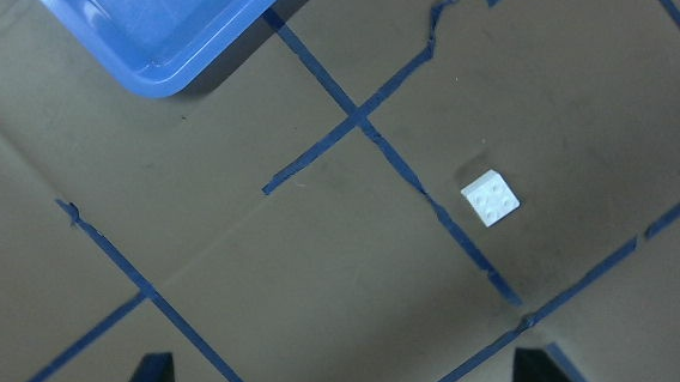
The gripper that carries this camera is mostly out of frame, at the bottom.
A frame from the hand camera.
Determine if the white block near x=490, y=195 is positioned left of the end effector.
No.

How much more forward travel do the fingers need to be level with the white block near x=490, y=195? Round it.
Around 29cm.

